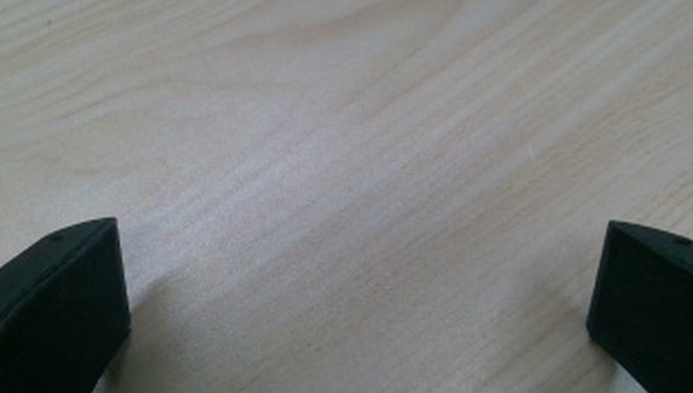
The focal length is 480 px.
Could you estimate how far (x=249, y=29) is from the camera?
13.6cm

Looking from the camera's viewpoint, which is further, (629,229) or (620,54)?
(620,54)

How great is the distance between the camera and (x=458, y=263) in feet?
0.350

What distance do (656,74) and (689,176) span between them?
0.032 m

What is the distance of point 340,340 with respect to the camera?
9.7cm

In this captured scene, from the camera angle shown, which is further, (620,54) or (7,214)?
(620,54)

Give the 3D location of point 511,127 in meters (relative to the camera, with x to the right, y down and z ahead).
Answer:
(0.041, -0.017, 0.125)

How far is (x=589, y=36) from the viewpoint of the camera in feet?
0.466

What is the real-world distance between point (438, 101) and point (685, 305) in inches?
3.04

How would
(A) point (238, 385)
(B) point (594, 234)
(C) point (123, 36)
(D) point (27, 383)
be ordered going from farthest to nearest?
1. (C) point (123, 36)
2. (B) point (594, 234)
3. (A) point (238, 385)
4. (D) point (27, 383)

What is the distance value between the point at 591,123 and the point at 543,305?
5.2 centimetres

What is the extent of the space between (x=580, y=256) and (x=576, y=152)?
0.028 metres

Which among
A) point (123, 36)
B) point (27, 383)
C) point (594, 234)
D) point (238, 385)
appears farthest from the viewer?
point (123, 36)

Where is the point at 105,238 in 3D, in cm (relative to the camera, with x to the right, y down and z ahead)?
(-4.0, 0.7, 7.7)

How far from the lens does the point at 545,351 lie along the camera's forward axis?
0.324ft

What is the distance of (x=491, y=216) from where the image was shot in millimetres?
113

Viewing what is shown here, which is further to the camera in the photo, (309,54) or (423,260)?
(309,54)

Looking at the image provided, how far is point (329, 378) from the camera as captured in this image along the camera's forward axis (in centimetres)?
9.3

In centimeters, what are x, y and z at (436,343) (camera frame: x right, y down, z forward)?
(1.8, 3.0, 9.8)

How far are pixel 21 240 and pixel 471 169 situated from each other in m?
0.105

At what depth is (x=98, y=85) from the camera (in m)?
0.124

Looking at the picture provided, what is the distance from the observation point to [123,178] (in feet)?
0.366

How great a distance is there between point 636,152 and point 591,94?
19 millimetres
